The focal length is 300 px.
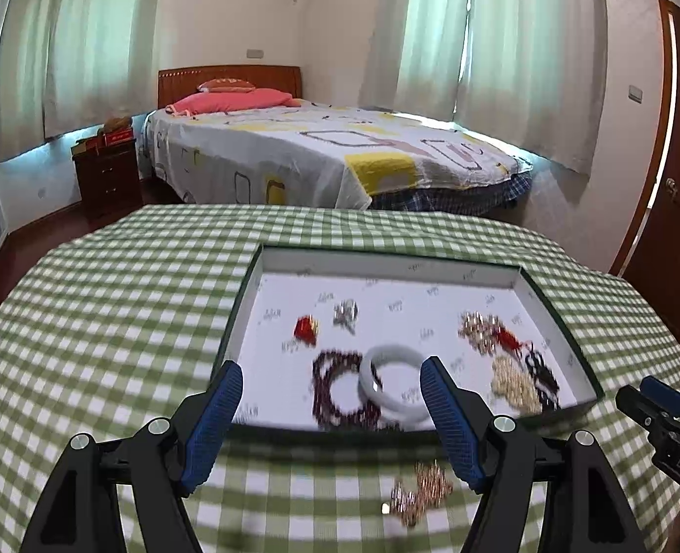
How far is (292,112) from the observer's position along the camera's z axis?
1523 millimetres

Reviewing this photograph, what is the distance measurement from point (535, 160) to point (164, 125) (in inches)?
84.26

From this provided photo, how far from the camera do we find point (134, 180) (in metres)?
1.613

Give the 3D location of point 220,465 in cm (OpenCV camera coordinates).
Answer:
(-7.9, 12.4, 15.9)

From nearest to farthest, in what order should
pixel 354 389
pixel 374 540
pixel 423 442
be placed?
pixel 374 540, pixel 423 442, pixel 354 389

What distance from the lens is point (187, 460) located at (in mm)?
60

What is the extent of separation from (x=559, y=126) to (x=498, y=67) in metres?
0.475

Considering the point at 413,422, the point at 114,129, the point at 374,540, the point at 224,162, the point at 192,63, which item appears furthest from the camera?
the point at 192,63

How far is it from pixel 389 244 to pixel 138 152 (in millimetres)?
2227

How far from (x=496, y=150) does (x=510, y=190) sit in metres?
0.236

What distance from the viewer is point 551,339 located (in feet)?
0.892

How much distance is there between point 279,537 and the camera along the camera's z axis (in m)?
0.125

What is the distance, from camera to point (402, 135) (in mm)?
1039

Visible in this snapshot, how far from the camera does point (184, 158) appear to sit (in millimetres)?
1162

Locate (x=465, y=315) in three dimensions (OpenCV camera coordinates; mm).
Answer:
(137, 41, 308)

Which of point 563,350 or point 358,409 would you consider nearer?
point 358,409

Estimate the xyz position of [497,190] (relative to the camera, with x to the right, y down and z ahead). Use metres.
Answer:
(0.707, -0.388, 1.187)

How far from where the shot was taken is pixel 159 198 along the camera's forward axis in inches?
69.52

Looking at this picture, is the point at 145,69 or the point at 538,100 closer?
the point at 538,100

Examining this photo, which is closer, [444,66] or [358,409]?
[358,409]

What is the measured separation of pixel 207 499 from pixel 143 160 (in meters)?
2.372

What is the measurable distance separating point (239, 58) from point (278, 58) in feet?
1.284

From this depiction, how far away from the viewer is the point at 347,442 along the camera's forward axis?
0.171 m
